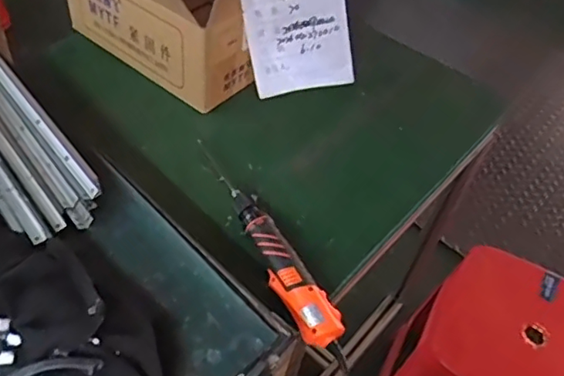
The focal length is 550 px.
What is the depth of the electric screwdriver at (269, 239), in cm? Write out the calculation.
Edge pixels: (198, 139), (330, 344)
Physical size across the view ≈ 32.3 cm
Size in pixels = sqrt((330 - 198)^2 + (344 - 139)^2) = 244 px
Depth = focal length * physical size / size in pixels = 550 * 32.3 / 244 = 72.8 cm
